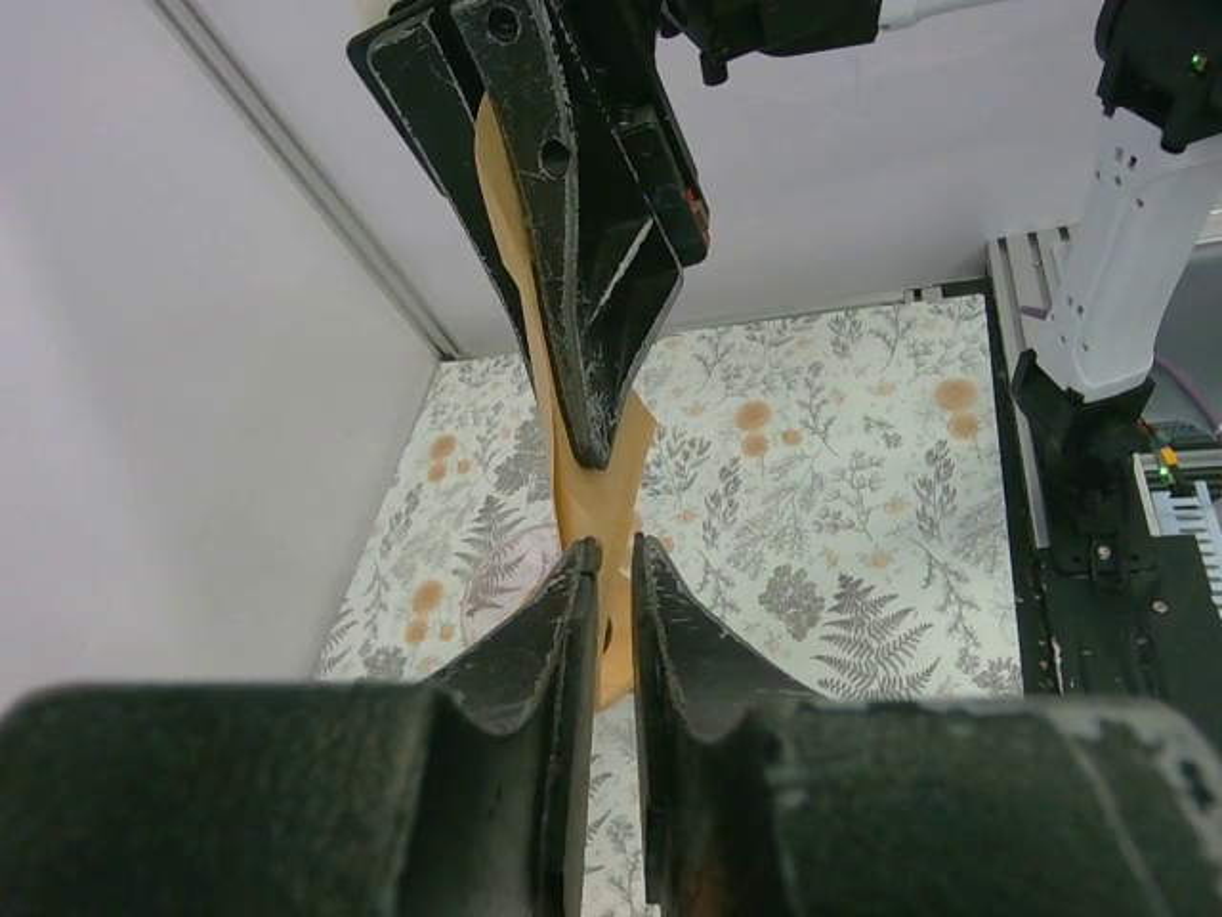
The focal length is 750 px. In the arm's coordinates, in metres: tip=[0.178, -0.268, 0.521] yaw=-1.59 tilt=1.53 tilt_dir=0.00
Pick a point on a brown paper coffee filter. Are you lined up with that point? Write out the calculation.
Brown paper coffee filter: at (592, 501)
Spot straight below the gripper: (909, 902)
Offset right in the image ~ -0.021 m
Offset up in the image ~ 0.041 m
Image right, in the arm's axes = (cos(yaw), sin(yaw)) = (cos(-1.59), sin(-1.59)) = (-0.019, -1.000)
Image up, in the arm's axes = (-sin(yaw), cos(yaw)) = (1.000, -0.019)
Move = offset right * image right + offset up * image up = -0.021 * (-0.019, -1.000) + 0.041 * (1.000, -0.019) = (0.041, 0.020) m
Target = tip + move = (0.178, -0.268) + (0.041, 0.020) = (0.219, -0.248) m
Distance to move = sqrt(0.041**2 + 0.020**2) = 0.046 m
Lined up (within 0.02 m)? 0.046 >= 0.02, so no
